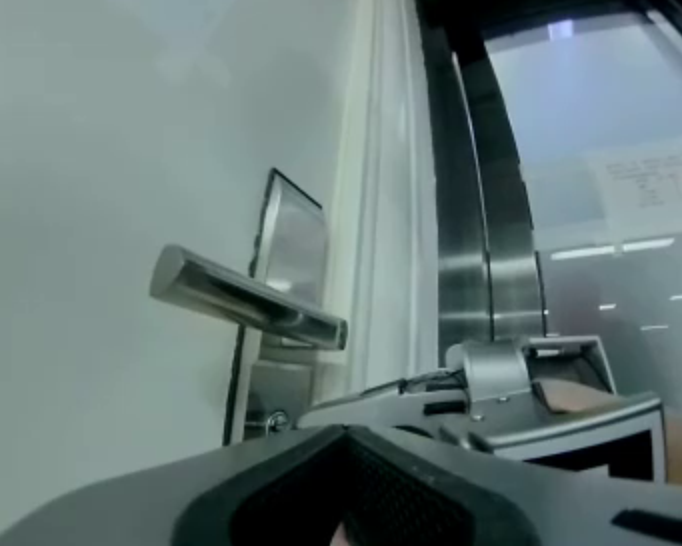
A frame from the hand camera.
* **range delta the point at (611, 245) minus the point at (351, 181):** 17.0 cm.
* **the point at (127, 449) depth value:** 12.1 cm.
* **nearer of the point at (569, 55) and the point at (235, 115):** The point at (235, 115).
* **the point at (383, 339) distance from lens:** 28.8 cm.
